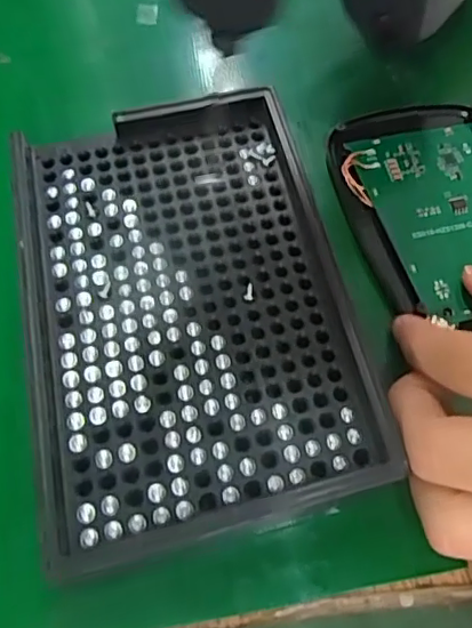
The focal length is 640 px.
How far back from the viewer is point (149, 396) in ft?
0.607

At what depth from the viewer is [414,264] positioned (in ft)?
0.680

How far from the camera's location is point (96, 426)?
18.2cm

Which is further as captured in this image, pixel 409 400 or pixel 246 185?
pixel 246 185

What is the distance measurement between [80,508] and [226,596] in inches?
1.77

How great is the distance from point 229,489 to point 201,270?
65 millimetres

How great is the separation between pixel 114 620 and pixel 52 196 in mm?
125

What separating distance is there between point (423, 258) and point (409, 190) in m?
0.028

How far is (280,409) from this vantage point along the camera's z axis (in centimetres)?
18.1

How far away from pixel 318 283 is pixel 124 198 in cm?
7.0

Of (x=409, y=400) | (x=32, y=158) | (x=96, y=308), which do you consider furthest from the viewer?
(x=32, y=158)

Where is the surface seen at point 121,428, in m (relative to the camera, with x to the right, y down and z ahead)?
(-0.030, 0.030, 0.182)

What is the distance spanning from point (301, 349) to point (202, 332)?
0.029 metres

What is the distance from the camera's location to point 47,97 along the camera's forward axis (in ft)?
0.866

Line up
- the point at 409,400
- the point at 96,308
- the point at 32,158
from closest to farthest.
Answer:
the point at 409,400
the point at 96,308
the point at 32,158

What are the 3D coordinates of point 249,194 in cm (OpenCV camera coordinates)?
(0.5, -4.0, 21.0)

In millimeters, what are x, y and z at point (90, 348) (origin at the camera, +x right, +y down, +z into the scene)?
(-41, 9, 192)

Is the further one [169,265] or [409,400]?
[169,265]

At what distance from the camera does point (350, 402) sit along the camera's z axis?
0.595 feet

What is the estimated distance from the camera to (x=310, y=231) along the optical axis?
0.207 meters

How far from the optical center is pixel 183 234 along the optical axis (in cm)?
20.5

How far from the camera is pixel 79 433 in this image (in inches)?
7.17

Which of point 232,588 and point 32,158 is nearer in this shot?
point 232,588
